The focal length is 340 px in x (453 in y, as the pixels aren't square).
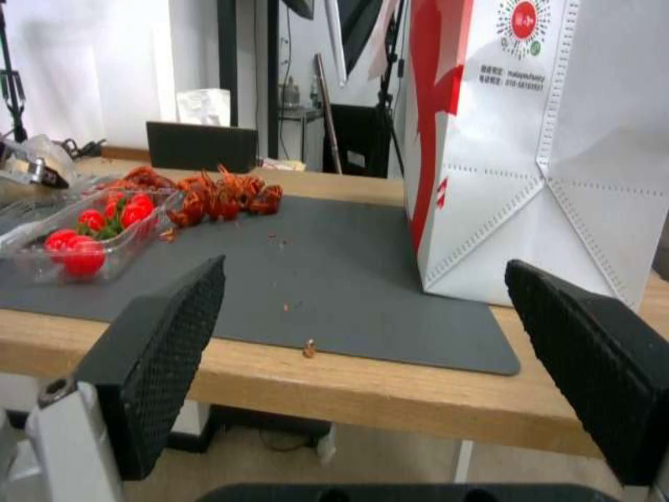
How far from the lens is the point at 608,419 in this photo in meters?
0.078

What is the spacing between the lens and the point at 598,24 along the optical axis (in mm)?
270

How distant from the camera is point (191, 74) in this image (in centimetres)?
93.8

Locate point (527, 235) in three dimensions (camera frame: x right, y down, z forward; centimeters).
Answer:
(17.7, -1.3, 31.3)

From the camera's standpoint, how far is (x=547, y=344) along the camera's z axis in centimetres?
10.0

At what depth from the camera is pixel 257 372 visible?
237 mm

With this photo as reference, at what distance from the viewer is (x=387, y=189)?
0.743m

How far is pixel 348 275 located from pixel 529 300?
0.266m

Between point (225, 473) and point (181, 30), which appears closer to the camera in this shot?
point (181, 30)

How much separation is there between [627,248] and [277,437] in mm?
1169

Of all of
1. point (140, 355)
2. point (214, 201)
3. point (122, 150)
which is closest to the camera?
point (140, 355)

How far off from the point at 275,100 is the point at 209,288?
147.0cm

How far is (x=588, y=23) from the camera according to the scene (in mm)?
271

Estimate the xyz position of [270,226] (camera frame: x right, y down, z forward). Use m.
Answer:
(-0.097, -0.030, 0.496)

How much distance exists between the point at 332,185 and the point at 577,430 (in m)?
0.599

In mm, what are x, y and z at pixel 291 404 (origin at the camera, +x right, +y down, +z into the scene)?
(-31, 78, 234)

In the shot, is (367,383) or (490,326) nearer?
(367,383)

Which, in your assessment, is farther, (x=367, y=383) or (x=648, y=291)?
(x=648, y=291)

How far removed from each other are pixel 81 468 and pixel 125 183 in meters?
0.577

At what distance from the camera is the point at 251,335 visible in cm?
27.1

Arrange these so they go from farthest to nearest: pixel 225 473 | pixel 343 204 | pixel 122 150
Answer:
pixel 225 473 > pixel 122 150 > pixel 343 204

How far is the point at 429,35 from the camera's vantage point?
350 mm

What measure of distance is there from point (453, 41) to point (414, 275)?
7.05 inches
